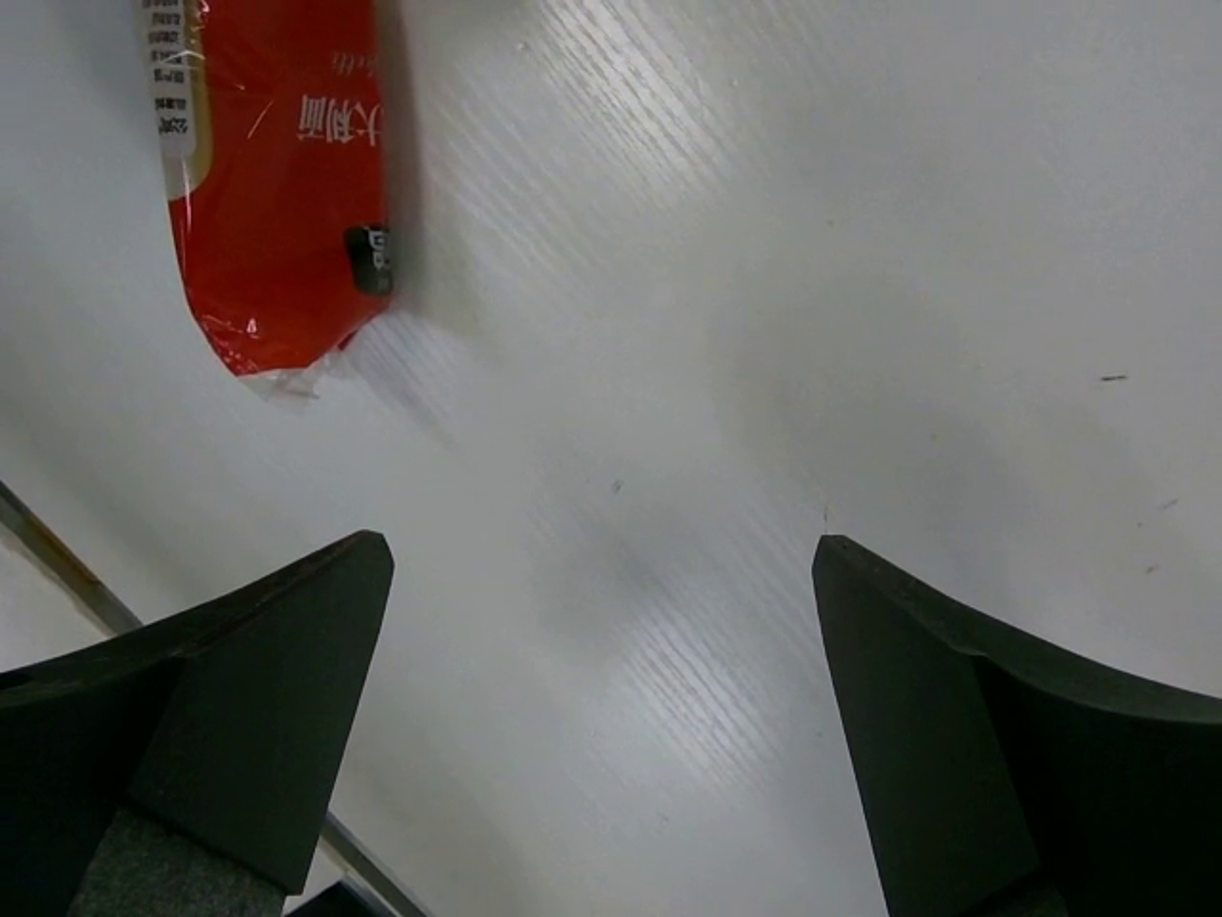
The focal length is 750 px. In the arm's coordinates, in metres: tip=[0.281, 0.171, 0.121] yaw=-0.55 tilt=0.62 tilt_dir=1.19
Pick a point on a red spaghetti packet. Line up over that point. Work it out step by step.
Red spaghetti packet: at (264, 85)
Where the gripper would land: (651, 429)
Error right in the picture: about -0.095 m
Error up in the picture: about 0.099 m
Picture right, in the arm's axes = (cos(yaw), sin(yaw)) = (cos(-0.55), sin(-0.55)) = (0.853, -0.523)
Picture up, in the arm's axes = (-sin(yaw), cos(yaw)) = (0.523, 0.853)
Move = error right * picture right + error up * picture up = -0.095 * (0.853, -0.523) + 0.099 * (0.523, 0.853) = (-0.029, 0.134) m
Target = tip + move = (0.281, 0.171) + (-0.029, 0.134) = (0.252, 0.305) m
Length of the move = sqrt((-0.029)^2 + 0.134^2) = 0.137 m
Lined up already (within 0.02 m)? 0.137 >= 0.02, so no
